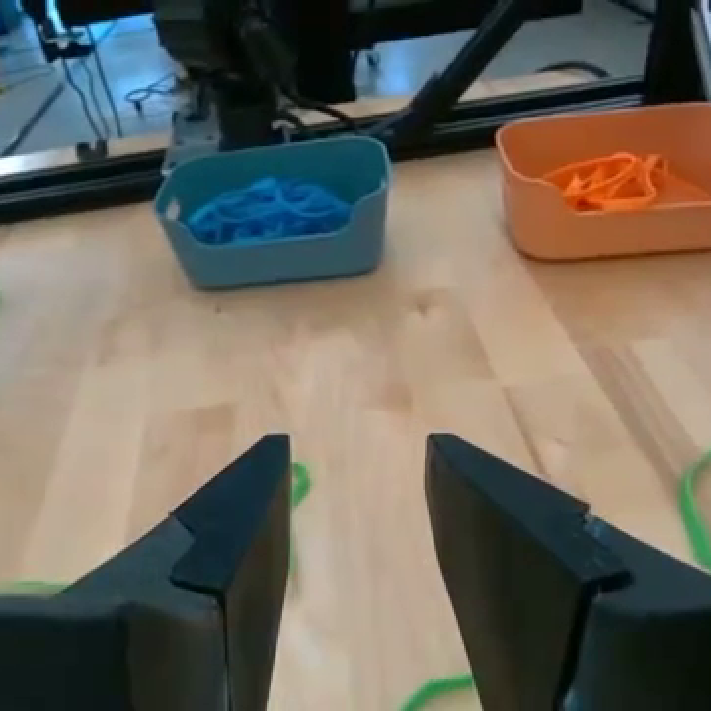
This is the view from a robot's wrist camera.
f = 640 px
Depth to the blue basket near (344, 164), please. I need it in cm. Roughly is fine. That's 46 cm.
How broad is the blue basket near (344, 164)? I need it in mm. I'd say 143 mm.
